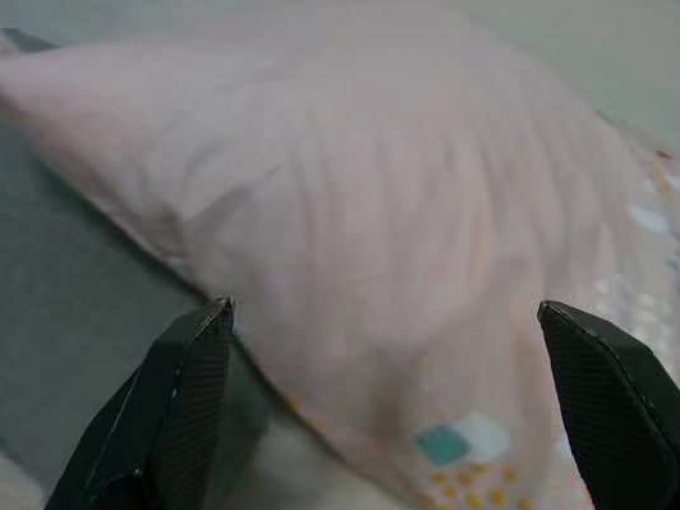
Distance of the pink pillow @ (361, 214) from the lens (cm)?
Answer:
20.7 cm.
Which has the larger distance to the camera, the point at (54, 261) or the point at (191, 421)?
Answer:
The point at (54, 261).
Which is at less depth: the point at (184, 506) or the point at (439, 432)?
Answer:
The point at (184, 506).
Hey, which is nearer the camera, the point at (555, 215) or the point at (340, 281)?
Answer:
The point at (340, 281).
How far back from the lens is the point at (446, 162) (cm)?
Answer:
22.6 cm.
